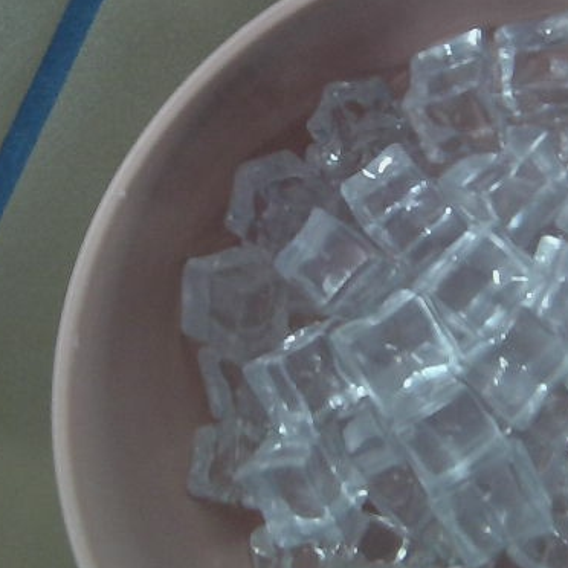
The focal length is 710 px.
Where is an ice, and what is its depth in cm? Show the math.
Position in the image: (548, 57)
Endpoints: (546, 19), (555, 123)
Size in the image = √((555 - 546)² + (123 - 19)²) = 104 px
True size ≈ 2.6 cm
Depth = focal length × true size / size in the image = 710 × 2.6 / 104 = 17.8 cm
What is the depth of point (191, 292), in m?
0.191
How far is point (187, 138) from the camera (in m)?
0.149
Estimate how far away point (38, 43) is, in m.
0.237
